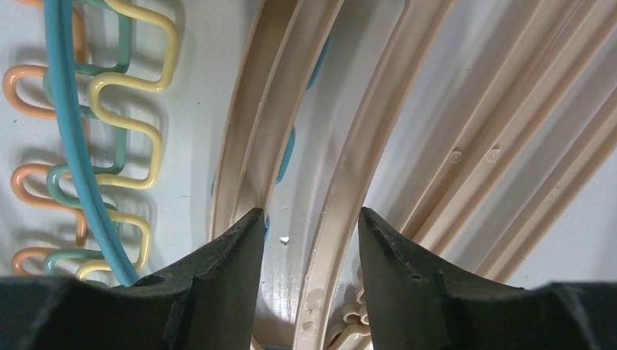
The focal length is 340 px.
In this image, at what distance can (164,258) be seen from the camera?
0.185m

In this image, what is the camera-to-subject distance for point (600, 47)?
0.469 feet

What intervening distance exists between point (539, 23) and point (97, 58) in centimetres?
19.4

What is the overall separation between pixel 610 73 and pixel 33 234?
11.69 inches

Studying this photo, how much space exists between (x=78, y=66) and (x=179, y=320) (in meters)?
0.145

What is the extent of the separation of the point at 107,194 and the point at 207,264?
4.64 inches

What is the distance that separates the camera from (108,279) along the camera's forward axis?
0.183m

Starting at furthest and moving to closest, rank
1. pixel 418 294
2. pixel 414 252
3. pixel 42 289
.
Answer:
1. pixel 414 252
2. pixel 418 294
3. pixel 42 289

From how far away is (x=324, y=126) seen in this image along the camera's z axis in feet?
0.527

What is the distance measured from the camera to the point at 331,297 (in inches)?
6.01

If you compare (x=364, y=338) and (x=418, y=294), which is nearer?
(x=418, y=294)

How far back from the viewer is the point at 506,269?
180mm

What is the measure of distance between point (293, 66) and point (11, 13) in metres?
0.130

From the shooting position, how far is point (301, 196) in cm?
17.2

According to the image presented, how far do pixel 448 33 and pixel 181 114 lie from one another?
0.416 feet

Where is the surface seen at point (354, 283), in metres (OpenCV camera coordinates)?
(0.025, 0.058, 0.180)

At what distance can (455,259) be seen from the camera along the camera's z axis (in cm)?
17.8

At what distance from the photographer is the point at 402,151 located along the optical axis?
0.528 feet

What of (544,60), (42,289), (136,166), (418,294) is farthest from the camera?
(136,166)

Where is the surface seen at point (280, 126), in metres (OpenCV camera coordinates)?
(-0.011, -0.019, 0.135)

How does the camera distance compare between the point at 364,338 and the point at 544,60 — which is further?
the point at 364,338

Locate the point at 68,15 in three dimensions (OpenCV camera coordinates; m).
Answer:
(-0.091, -0.061, 0.128)
